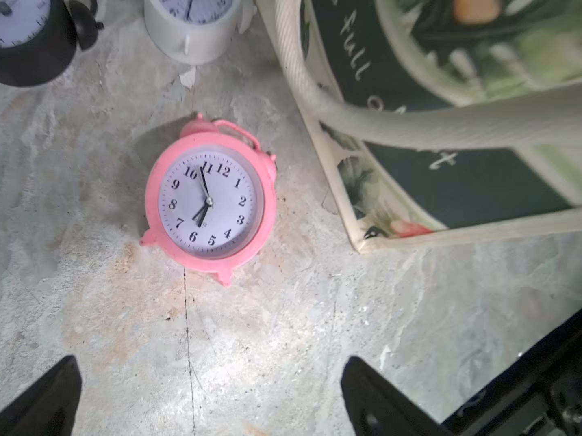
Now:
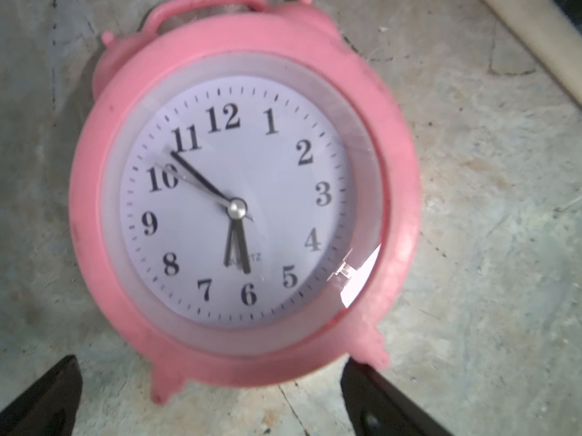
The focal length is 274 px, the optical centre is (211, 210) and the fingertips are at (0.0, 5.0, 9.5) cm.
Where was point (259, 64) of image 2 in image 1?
[244, 163]
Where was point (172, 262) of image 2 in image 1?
[173, 204]
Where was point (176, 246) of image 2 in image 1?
[179, 199]
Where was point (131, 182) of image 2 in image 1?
[179, 166]
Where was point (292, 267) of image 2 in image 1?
[215, 238]
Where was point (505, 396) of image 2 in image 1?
[284, 355]
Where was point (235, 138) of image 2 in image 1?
[223, 179]
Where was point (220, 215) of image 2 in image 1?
[202, 200]
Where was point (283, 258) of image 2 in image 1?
[213, 232]
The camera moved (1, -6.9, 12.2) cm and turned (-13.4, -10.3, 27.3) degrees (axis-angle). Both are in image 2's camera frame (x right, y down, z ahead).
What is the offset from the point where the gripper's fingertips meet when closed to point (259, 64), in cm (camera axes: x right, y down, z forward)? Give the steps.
Same point in image 1: (244, 163)
Lens distortion: small, but non-square pixels can throw off triangulation
Depth by eye ≈ 8.3 cm
Right of the camera ≈ 1.5 cm
Down from the camera ≈ -4.2 cm
From the fingertips = (right, down, depth) - fingertips = (1.5, -4.2, 8.3) - (0.0, 5.0, 9.5) = (1.5, -9.2, -1.2) cm
Between the fingers? no
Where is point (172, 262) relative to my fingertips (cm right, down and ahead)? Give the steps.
Same point in image 1: (173, 204)
Lens distortion: small
Without the rotation = (173, 204) rotated by (13.4, 10.3, -27.3) degrees = (207, 148)
Parallax in y = 148 - 262 = -114 px
Pixels from centre = 148 - 210 = -62 px
Depth = (focal length · move down - pixels from centre · move ahead) / parallax = (274 · (-6.9) - (-62) · 12.2) / (-114) = (-1890.6 - (-756.4)) / (-114) = -1134.2 / (-114) = 9.9 cm
Right of the camera = (x - centre x) · depth / focal length = (172 - 211) · 9.9 / 274 = -1.4 cm
Down from the camera = (y - centre y) · depth / focal length = (262 - 210) · 9.9 / 274 = 1.9 cm
From the fingertips = (right, down, depth) - fingertips = (-1.4, 1.9, 9.9) - (0.0, 5.0, 9.5) = (-1.4, -3.1, 0.4) cm
Between the fingers? no
